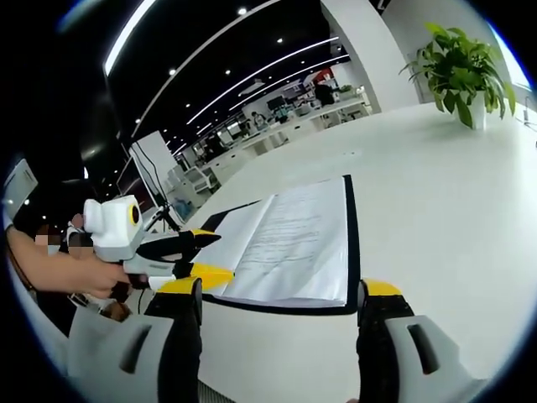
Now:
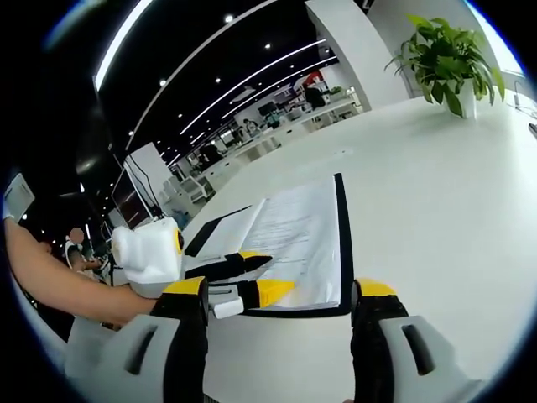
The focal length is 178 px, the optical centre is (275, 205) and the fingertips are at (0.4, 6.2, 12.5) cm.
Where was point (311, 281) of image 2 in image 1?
[318, 280]
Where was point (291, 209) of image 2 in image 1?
[300, 207]
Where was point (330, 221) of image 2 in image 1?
[338, 221]
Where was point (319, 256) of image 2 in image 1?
[326, 255]
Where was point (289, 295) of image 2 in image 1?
[296, 292]
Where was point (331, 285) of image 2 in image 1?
[338, 284]
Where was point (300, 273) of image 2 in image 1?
[307, 271]
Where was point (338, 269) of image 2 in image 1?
[345, 269]
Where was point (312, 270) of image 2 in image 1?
[319, 269]
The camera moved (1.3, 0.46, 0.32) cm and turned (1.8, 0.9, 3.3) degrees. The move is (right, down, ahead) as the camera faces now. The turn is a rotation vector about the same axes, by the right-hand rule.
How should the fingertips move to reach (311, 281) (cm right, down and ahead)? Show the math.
Match in image 1: (318, 280)
Lens distortion: too large to triangulate
Depth by eye ~ 18.4 cm
Right of the camera ~ 4.0 cm
Down from the camera ~ 8.6 cm
From the fingertips = (right, down, depth) - fingertips = (4.0, 8.6, 18.4) - (0.4, 6.2, 12.5) = (3.6, 2.4, 5.9) cm
If I closed now, would that point be between the fingertips? no
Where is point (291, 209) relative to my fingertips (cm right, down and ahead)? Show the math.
Match in image 1: (300, 207)
Lens distortion: small
With the camera's turn undone = (300, 207) rotated by (-1.8, -0.9, -3.3) degrees = (297, 211)
Disparity in x = 297 - 291 = 6 px, too small to triangulate
Depth by eye ~ 35.2 cm
Right of the camera = (x - centre x) * depth / focal length = (291 - 275) * 35.2 / 178 = 3.2 cm
Down from the camera = (y - centre y) * depth / focal length = (209 - 205) * 35.2 / 178 = 0.8 cm
From the fingertips = (right, down, depth) - fingertips = (3.2, 0.8, 35.2) - (0.4, 6.2, 12.5) = (2.8, -5.4, 22.7) cm
If I closed now, would that point be between the fingertips? no
